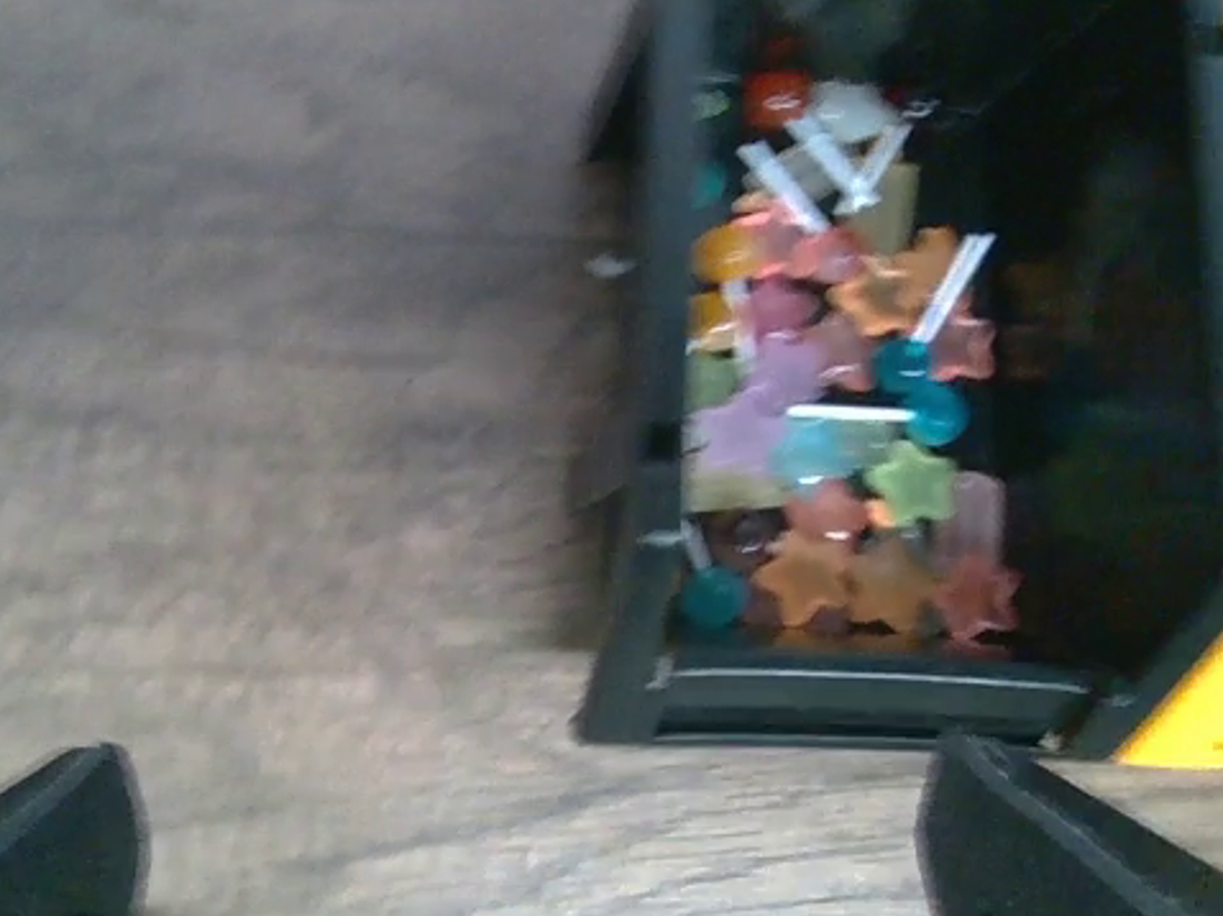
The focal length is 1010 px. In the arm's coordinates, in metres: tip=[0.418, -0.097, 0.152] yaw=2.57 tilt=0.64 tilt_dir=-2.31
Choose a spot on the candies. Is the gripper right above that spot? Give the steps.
Candies: at (825, 451)
Going straight down, the gripper lands at: (461, 702)
Error right in the image ~ 0.089 m
Error up in the image ~ 0.058 m
Image right, in the arm's axes = (cos(yaw), sin(yaw)) = (cos(2.57), sin(2.57)) = (-0.841, 0.541)
Image up, in the arm's axes = (-sin(yaw), cos(yaw)) = (-0.541, -0.841)
Move = error right * image right + error up * image up = 0.089 * (-0.841, 0.541) + 0.058 * (-0.541, -0.841) = (-0.106, -0.001) m
Target = tip + move = (0.418, -0.097) + (-0.106, -0.001) = (0.312, -0.098) m
Length of the move = sqrt((-0.106)**2 + (-0.001)**2) = 0.106 m
Lined up (within 0.02 m)? 0.106 >= 0.02, so no
